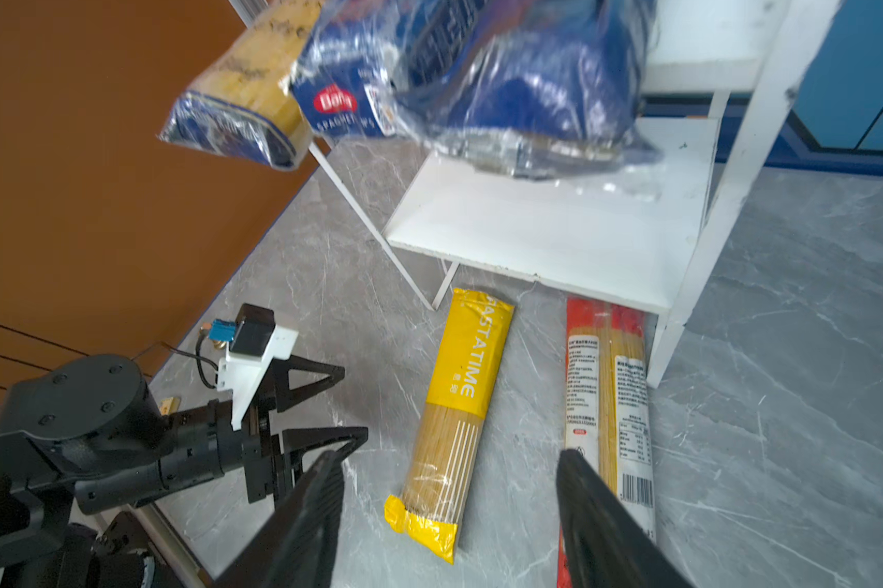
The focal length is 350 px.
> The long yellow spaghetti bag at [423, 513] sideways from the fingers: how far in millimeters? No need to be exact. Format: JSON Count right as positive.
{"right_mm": -34}
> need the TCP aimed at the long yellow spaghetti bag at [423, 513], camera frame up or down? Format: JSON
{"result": "down"}
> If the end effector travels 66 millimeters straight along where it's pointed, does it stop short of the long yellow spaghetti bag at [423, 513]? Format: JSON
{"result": true}
